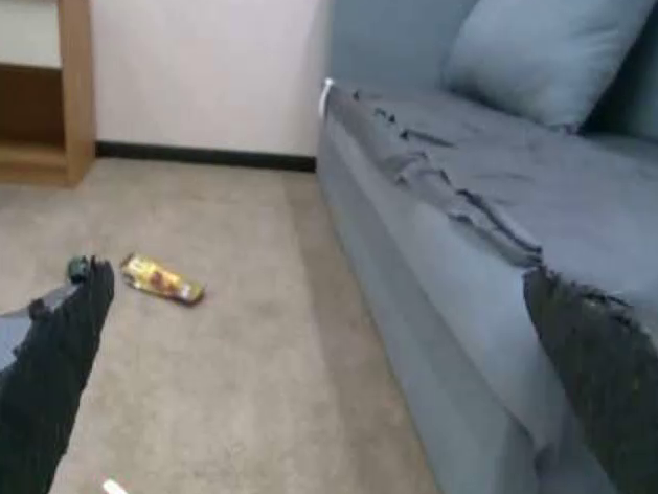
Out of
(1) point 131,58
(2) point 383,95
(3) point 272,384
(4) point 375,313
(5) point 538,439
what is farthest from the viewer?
(1) point 131,58

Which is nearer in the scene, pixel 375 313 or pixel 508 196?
pixel 508 196

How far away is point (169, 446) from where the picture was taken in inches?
28.21

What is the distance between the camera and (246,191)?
1699 millimetres

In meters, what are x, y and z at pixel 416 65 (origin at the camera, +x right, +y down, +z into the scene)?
(0.283, -0.447, 1.733)

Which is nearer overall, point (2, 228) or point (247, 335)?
point (247, 335)

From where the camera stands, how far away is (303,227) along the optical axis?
1.500m

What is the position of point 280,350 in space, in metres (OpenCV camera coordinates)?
(-0.095, 0.149, 0.968)

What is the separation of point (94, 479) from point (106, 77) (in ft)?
4.563

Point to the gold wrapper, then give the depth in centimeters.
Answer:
[162, 281], 107.8 centimeters

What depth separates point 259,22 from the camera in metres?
1.809

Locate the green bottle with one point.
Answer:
[78,267]

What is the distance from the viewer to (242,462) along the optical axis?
0.718 m

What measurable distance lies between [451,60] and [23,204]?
1.334m

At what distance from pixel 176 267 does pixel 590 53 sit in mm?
1014

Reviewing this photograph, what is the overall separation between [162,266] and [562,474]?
3.026 ft

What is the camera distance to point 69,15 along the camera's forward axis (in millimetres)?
1458

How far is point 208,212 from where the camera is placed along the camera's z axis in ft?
4.907

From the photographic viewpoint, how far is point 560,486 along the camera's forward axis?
1.724ft
